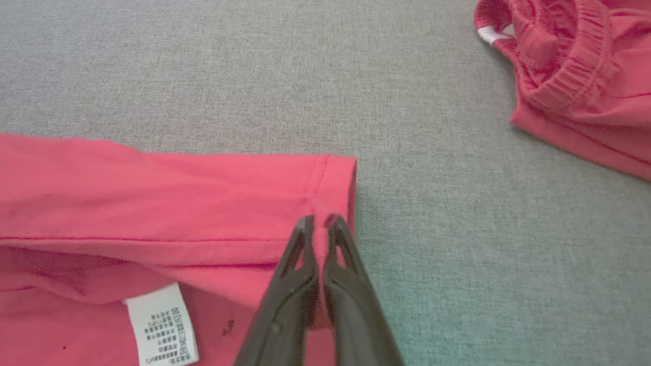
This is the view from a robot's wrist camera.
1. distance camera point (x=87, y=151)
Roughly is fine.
Roughly 149 mm from the viewpoint.
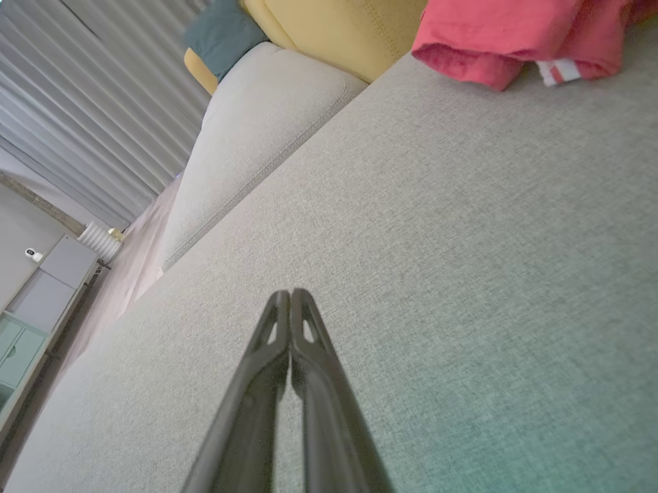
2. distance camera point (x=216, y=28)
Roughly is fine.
Roughly 2363 mm from the viewpoint.
